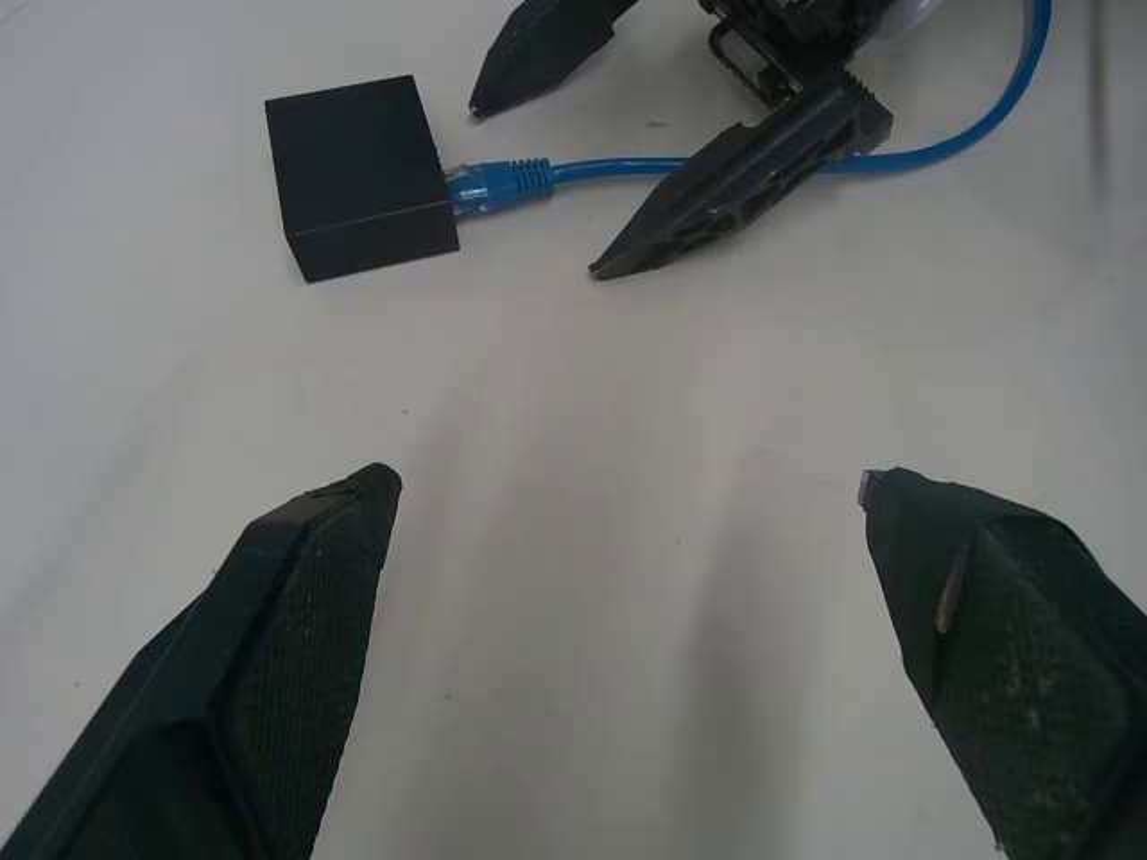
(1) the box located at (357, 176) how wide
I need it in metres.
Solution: 0.044 metres
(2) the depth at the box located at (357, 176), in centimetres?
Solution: 19.2 centimetres
